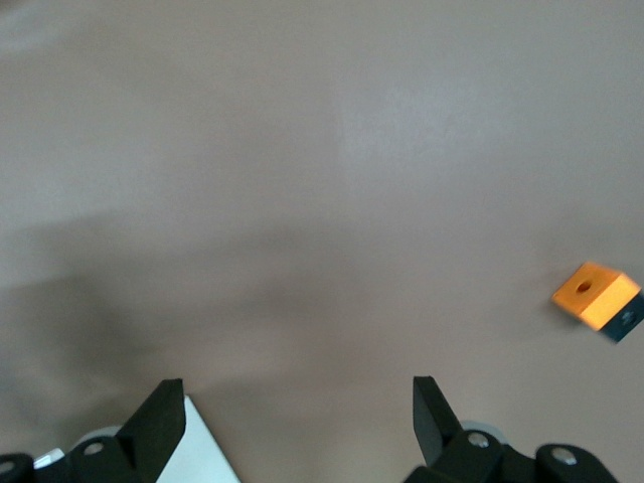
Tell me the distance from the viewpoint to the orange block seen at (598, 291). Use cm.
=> 50.4 cm
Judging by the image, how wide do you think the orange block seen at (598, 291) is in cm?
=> 7.7 cm
